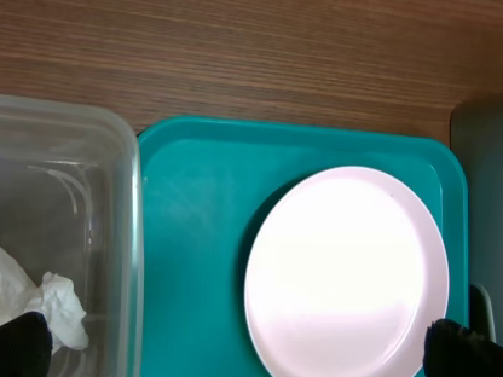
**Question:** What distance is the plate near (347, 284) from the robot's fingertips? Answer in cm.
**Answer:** Approximately 25.0 centimetres.

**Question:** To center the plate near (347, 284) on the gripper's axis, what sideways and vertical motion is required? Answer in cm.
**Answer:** The alignment correction needed for the plate near (347, 284) in the gripper's own frame is 9.0 centimetres to the right and 13.7 centimetres down.

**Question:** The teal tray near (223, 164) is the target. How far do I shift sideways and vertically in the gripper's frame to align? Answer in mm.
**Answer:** It's 12 millimetres to the left and 38 millimetres down.

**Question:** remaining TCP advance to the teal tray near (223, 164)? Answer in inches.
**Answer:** Around 8.1 inches forward.

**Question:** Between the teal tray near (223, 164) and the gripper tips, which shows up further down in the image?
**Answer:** The gripper tips are further down in the image.

